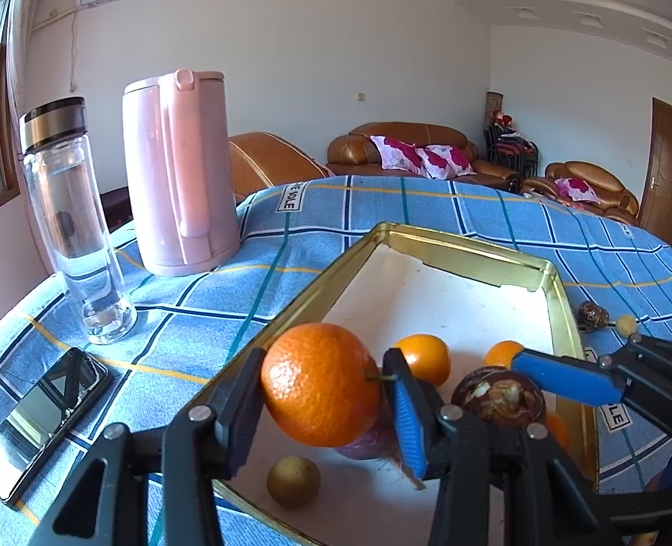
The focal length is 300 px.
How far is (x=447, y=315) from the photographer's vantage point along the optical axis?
0.811 feet

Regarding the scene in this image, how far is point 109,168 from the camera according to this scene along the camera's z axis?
1.645 m

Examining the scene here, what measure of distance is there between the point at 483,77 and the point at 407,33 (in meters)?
1.626

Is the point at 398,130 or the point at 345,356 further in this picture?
the point at 398,130

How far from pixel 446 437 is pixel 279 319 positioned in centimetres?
12.7

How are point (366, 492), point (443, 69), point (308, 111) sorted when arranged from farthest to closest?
point (443, 69)
point (308, 111)
point (366, 492)

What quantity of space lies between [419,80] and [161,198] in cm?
349.2

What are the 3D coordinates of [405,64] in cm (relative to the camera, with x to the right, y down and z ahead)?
(77.0, -226.4, 261.0)

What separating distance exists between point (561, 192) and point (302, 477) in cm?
356.0

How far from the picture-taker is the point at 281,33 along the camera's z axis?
1872 millimetres

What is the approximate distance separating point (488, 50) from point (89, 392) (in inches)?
203.55

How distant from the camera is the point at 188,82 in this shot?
18.4 cm

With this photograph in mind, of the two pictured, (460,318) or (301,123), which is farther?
(301,123)

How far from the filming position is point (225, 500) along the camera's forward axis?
0.115 meters

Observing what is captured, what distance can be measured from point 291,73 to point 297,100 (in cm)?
25.7

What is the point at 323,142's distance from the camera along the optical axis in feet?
8.394

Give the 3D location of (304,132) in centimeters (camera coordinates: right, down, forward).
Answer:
(-26.9, -124.1, 242.3)

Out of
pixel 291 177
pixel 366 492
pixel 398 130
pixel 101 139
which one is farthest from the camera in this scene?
pixel 398 130

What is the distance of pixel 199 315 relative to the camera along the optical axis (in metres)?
0.247

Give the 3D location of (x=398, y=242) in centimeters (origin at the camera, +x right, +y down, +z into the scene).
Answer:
(6.8, -3.3, 31.9)

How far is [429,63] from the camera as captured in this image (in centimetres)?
275.5

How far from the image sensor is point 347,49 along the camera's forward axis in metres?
2.234
